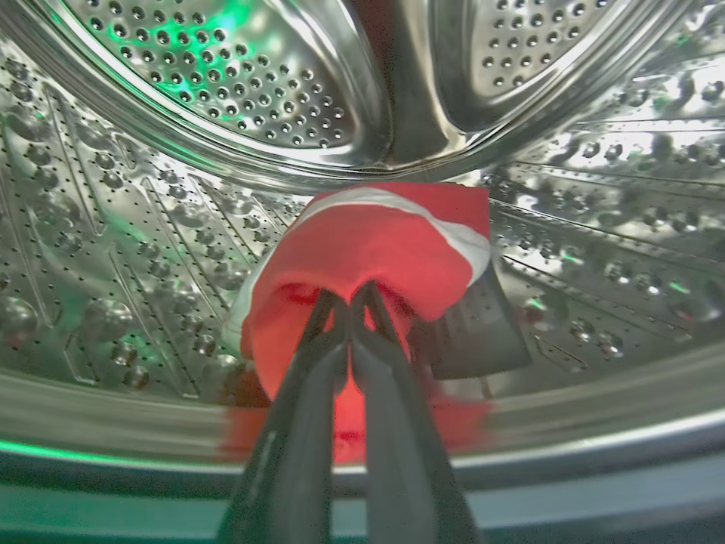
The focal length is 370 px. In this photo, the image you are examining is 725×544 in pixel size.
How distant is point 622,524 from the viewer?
118 mm

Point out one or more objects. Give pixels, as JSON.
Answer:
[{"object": "steel drum", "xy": [253, 91]}, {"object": "red garment", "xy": [366, 242]}]

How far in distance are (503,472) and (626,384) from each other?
0.204ft

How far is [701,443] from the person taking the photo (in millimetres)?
120

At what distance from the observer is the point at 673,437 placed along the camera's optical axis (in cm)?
12.4

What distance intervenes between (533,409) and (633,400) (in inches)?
1.44

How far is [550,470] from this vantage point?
13.6cm

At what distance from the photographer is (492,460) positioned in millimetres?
141

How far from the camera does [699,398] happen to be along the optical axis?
0.129m

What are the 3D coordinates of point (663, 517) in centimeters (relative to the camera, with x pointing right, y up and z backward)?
(9.6, -7.8, -11.5)

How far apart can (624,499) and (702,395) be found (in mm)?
47

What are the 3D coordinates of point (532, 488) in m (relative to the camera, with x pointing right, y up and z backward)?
(0.062, -0.079, -0.135)

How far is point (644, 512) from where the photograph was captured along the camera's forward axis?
118 mm

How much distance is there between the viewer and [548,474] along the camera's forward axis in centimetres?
13.6
